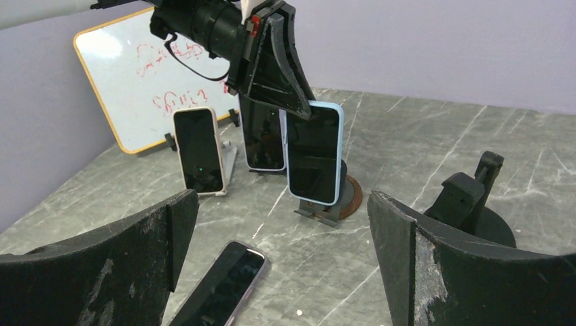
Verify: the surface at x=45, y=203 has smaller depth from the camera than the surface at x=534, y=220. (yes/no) no
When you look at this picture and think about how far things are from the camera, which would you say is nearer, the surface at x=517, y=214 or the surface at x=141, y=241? the surface at x=141, y=241
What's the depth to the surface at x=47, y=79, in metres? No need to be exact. 0.61 meters
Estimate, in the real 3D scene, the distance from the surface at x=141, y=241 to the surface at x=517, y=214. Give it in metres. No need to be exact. 0.46 meters
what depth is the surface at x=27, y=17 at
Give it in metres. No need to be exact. 0.24 meters
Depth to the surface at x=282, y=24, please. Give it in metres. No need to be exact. 0.31 meters
